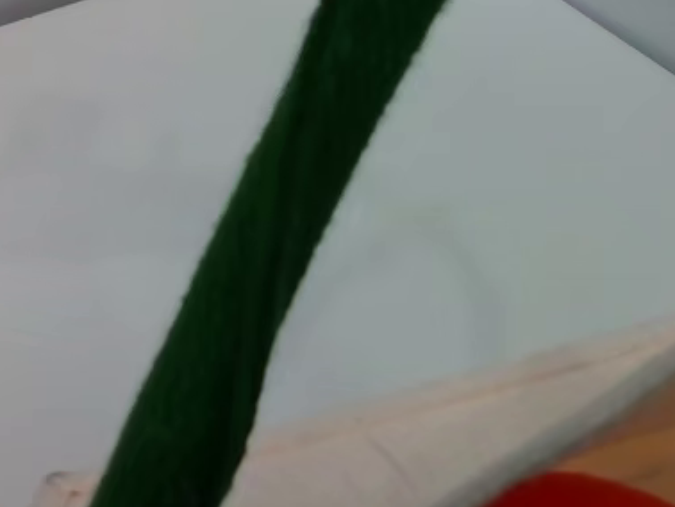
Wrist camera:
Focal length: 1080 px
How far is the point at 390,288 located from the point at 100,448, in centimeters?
13 cm.
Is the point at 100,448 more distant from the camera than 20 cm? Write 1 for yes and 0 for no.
1
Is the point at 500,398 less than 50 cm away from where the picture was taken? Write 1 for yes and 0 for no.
1
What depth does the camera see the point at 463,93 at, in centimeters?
55 cm.
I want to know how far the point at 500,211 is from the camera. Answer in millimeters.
479 mm.
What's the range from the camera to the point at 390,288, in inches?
18 in.
